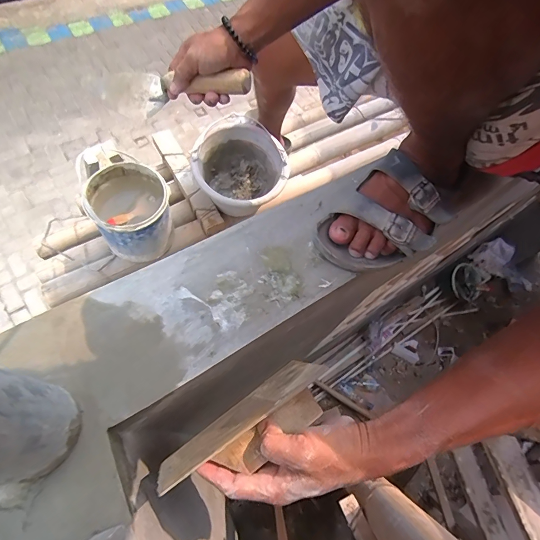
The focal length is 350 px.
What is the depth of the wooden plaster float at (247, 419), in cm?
32.3
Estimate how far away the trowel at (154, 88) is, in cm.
51.8
